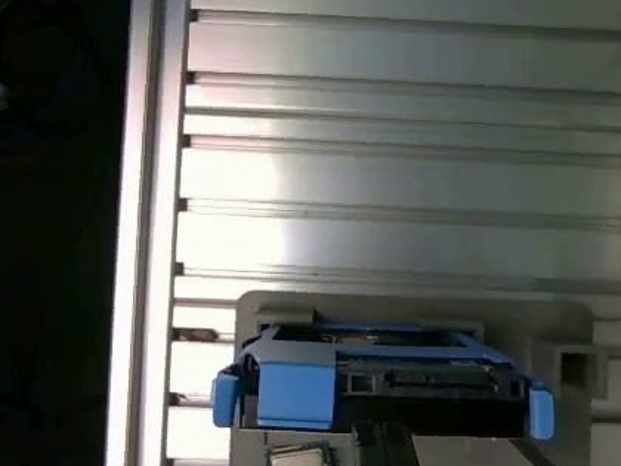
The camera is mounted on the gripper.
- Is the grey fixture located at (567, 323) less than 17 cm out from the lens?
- no
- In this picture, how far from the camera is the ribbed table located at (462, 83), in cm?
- 36.1 cm
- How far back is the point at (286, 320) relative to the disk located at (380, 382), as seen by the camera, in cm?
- 11.7 cm
